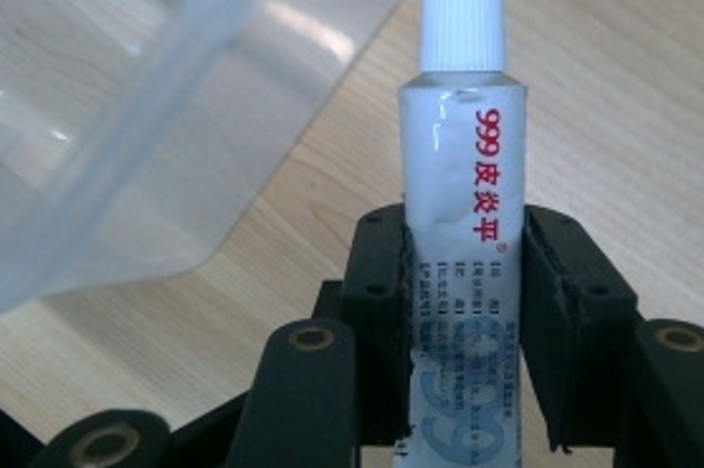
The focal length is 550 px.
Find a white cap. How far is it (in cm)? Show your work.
Pixel: (459, 18)
Edge pixels: (421, 20), (502, 20)
Span in pixels = 502 - 421 = 81 px
Real span ~ 1.4 cm
Distance from the camera = focal length * real span / span in pixels = 550 * 1.4 / 81 = 9.5 cm
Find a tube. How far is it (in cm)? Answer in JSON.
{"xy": [457, 216], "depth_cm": 9.3}
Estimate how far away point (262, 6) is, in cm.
21.4
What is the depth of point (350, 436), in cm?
5.7
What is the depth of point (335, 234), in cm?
20.7
